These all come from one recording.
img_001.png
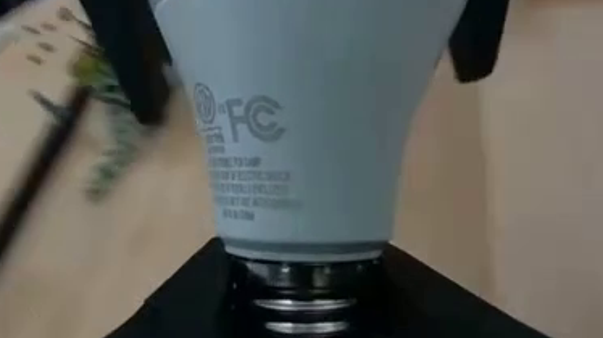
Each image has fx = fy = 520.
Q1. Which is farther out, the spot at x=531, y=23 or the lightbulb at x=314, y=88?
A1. The more distant is the spot at x=531, y=23.

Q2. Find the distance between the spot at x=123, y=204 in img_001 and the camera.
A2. It's 18.4 inches away.

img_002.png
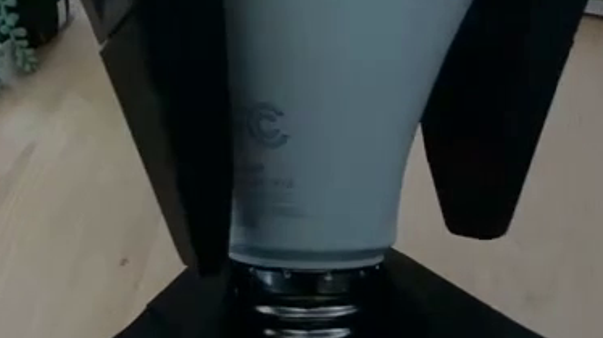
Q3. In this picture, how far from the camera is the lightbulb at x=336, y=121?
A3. Roughly 3.3 inches from the viewpoint.

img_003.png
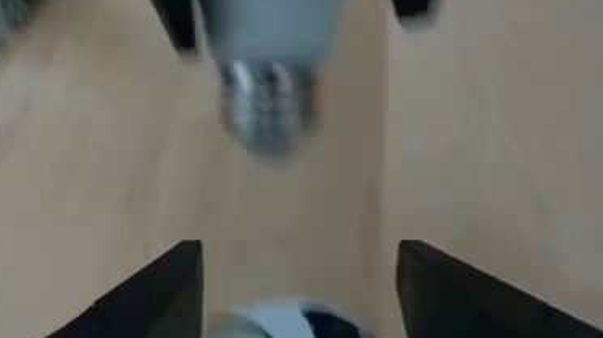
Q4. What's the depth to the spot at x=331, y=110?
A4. Estimated at 11.9 inches.

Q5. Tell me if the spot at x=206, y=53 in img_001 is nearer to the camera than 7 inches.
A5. yes

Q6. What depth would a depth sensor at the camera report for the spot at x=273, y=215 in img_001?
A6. It's 3.6 inches away.

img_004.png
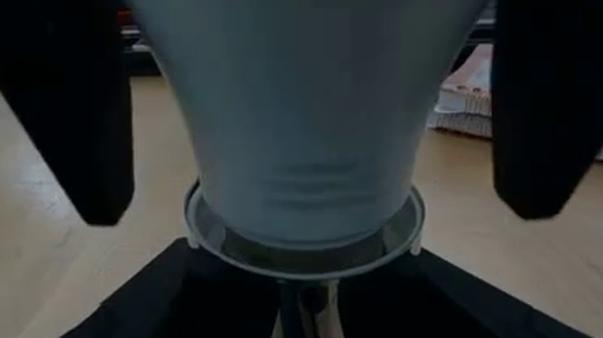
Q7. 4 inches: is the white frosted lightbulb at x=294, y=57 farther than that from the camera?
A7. no

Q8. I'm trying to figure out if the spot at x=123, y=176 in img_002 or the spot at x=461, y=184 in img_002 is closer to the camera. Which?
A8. The spot at x=461, y=184 in img_002 is nearer.

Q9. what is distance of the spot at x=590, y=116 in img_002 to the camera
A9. It's 11.9 inches away.

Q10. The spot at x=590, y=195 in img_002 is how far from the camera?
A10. 10.7 inches.

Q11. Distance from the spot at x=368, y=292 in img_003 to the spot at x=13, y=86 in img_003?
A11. Roughly 12.8 inches.

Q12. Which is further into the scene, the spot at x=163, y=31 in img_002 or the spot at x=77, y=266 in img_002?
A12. The spot at x=77, y=266 in img_002 sits farther back.

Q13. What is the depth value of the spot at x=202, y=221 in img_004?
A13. Roughly 3.1 inches from the viewpoint.

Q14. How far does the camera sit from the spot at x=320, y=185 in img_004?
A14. About 2.6 inches.

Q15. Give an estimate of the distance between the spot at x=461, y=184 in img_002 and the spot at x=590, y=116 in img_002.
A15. Around 9.4 inches, point to point.

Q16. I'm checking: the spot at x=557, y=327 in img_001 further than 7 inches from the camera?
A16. yes

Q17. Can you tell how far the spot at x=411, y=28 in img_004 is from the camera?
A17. The camera is 2.1 inches from the spot at x=411, y=28 in img_004.

